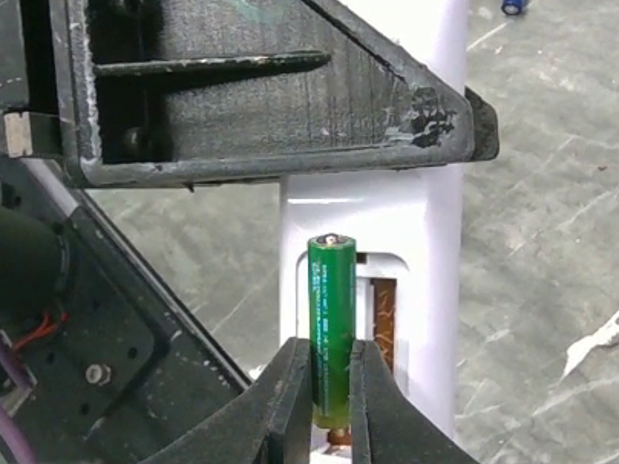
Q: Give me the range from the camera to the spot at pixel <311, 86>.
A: Around 0.144 m
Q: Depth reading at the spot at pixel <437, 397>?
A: Around 0.156 m
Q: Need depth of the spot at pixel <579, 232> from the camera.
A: Around 0.283 m
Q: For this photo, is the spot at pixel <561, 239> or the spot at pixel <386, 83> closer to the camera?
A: The spot at pixel <386, 83>
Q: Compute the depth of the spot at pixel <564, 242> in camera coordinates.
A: Around 0.284 m
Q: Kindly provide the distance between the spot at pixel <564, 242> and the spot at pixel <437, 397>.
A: Around 0.156 m
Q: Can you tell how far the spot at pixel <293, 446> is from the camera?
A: Around 0.108 m
